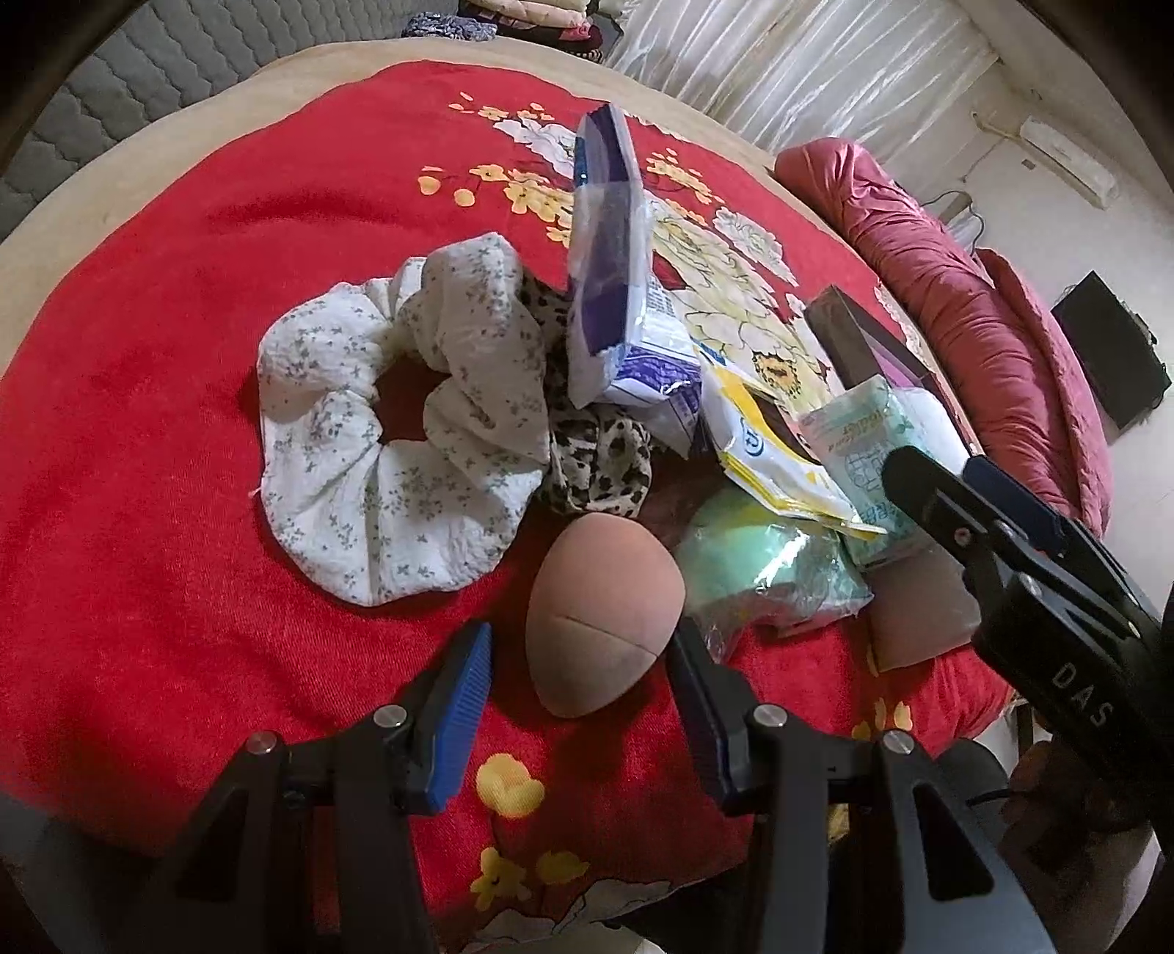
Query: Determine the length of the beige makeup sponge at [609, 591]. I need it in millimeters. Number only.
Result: 50
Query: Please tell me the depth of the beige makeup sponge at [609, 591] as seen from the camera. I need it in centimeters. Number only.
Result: 9.6
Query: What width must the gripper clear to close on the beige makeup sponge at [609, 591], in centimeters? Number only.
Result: 3.3
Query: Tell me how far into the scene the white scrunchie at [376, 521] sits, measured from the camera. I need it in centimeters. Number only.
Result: 9.7
